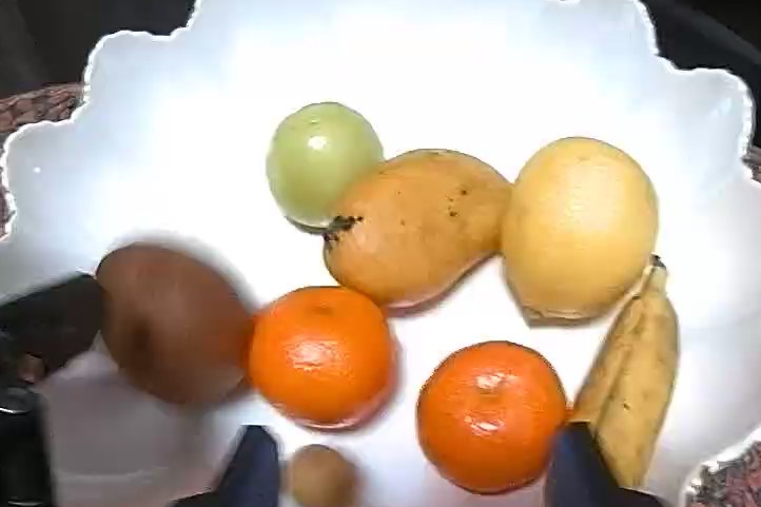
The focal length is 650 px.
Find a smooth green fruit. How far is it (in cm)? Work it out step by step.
Pixel: (319, 148)
Edges: (278, 204), (354, 113)
Span in pixels = sqrt((354 - 278)^2 + (204 - 113)^2) = 119 px
True span ≈ 4.6 cm
Depth = focal length * true span / span in pixels = 650 * 4.6 / 119 = 25.1 cm
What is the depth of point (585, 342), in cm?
22.4
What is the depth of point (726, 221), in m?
0.207
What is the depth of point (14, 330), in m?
0.111
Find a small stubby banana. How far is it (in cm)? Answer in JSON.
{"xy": [624, 395], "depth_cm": 17.0}
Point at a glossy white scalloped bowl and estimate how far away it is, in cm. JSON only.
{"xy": [466, 57], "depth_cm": 28.0}
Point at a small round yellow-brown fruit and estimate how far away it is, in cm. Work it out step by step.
Pixel: (583, 205)
Edges: (579, 137), (579, 318)
Span in pixels = 318 - 137 = 181 px
True span ≈ 6.1 cm
Depth = focal length * true span / span in pixels = 650 * 6.1 / 181 = 21.9 cm
